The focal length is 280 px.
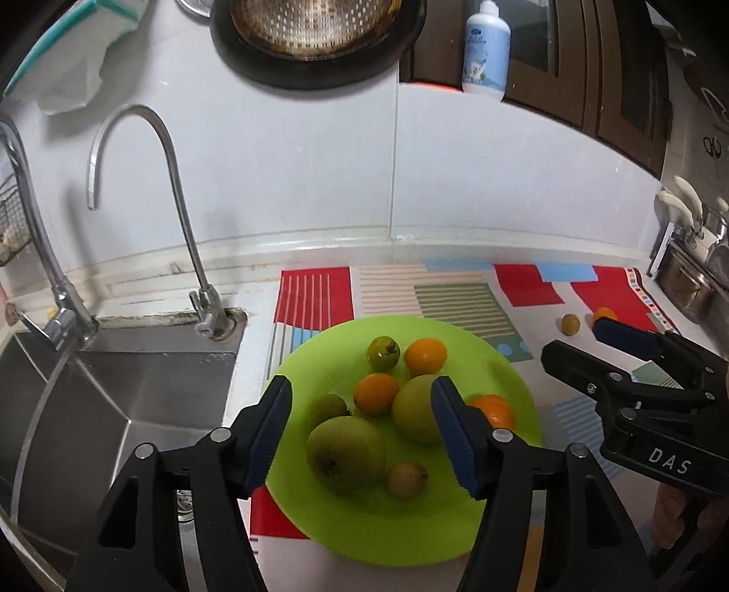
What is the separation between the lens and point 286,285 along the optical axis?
0.336 meters

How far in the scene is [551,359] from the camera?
0.395 feet

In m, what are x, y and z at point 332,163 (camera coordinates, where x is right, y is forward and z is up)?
(-0.034, 0.295, 0.171)

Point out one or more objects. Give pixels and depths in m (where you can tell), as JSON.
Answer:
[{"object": "steel sink", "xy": [114, 401]}, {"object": "orange", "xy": [604, 313]}, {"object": "lime green plate", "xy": [410, 533], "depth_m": 0.132}, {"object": "colander", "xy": [315, 27]}, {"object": "small yellow-green fruit", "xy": [570, 324], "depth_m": 0.275}, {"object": "bottle", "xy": [485, 49]}]

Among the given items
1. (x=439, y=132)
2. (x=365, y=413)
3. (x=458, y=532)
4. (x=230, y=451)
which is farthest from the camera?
(x=439, y=132)

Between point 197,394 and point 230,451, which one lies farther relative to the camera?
point 197,394

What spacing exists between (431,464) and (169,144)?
334mm

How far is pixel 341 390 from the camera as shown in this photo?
226 mm

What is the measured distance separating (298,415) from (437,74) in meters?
0.441

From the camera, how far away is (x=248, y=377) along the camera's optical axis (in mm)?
244

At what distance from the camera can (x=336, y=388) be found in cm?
22.7

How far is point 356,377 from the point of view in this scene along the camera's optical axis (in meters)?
0.235

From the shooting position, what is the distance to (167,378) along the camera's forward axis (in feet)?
0.845

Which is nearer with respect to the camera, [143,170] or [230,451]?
[230,451]

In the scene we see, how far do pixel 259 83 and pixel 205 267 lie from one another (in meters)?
0.252

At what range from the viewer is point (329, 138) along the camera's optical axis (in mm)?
274

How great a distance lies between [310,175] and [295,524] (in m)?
0.337

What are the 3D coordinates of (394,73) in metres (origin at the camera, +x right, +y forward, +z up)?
(0.037, 0.227, 0.262)
